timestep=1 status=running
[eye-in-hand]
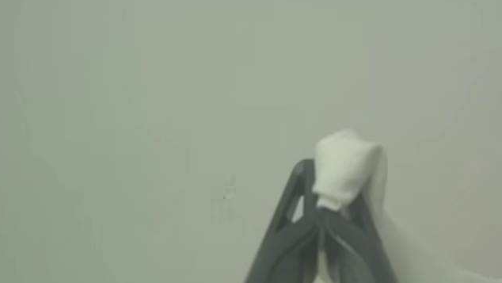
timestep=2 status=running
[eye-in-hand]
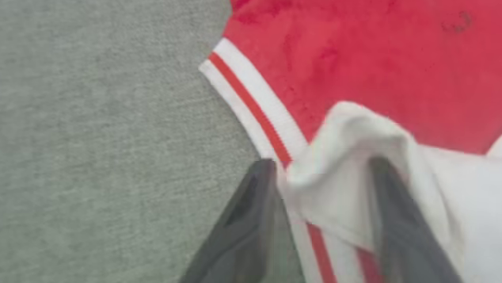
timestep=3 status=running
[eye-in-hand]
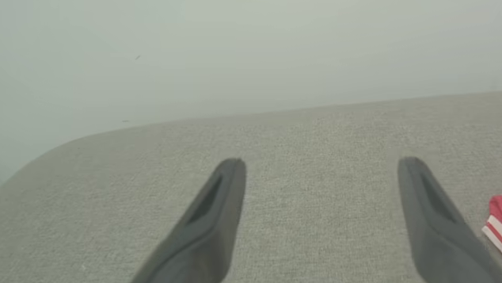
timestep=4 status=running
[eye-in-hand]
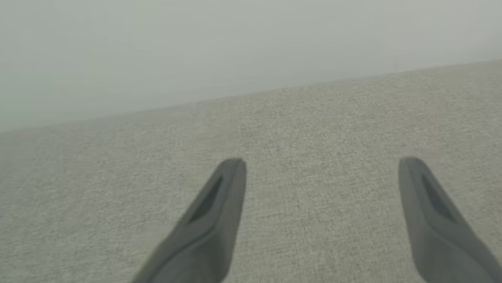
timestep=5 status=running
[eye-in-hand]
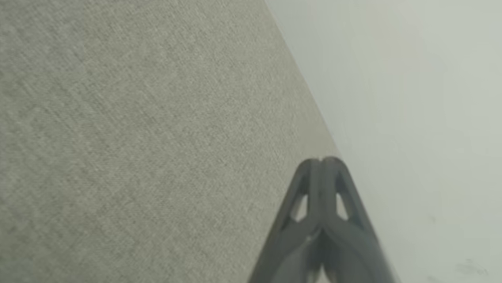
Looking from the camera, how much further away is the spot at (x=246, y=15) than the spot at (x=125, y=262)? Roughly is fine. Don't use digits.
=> sixteen centimetres
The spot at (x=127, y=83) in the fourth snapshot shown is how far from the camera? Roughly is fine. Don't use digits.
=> fifty-six centimetres
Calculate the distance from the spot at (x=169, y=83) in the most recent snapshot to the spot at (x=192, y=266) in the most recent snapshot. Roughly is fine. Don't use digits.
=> ten centimetres
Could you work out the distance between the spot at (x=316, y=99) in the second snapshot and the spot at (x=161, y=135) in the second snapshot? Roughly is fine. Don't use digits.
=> five centimetres
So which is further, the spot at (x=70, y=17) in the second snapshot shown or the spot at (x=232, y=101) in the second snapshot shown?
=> the spot at (x=70, y=17) in the second snapshot shown
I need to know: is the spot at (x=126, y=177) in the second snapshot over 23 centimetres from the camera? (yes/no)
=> no
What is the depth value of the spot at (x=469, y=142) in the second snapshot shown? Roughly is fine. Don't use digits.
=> twelve centimetres
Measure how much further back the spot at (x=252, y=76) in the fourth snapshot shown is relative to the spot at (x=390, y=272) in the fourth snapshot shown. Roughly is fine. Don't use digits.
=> thirty-eight centimetres
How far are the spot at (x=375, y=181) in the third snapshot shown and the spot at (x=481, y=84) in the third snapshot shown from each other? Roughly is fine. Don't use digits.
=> forty-one centimetres
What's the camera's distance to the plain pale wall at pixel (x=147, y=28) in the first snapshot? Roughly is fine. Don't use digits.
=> thirty-seven centimetres
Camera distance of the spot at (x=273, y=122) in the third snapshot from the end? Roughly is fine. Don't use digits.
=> forty-seven centimetres
